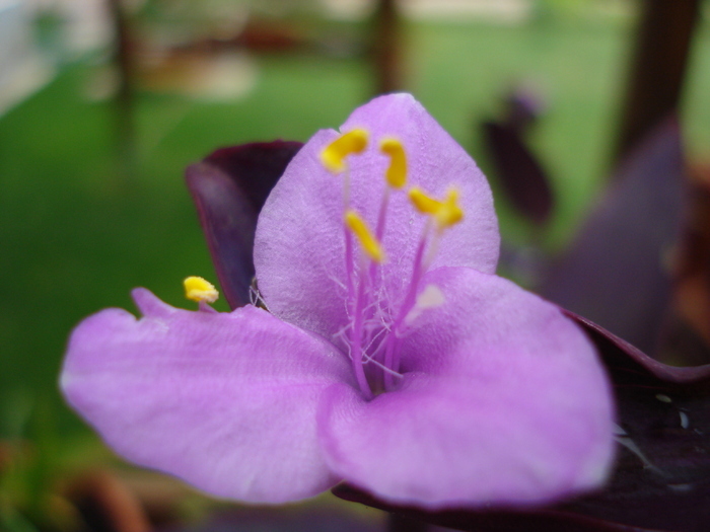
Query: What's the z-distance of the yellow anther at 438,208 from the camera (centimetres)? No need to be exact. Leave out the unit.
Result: 4
